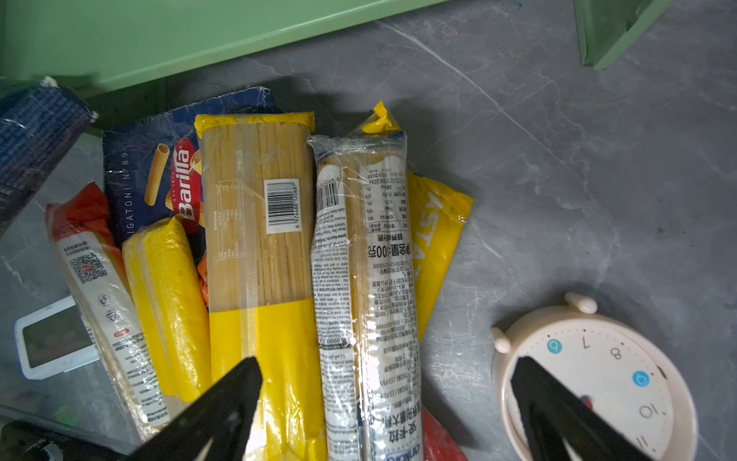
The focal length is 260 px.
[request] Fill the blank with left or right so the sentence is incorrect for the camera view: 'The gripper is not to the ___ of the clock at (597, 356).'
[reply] left
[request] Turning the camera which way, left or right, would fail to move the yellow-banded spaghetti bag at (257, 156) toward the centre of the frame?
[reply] right
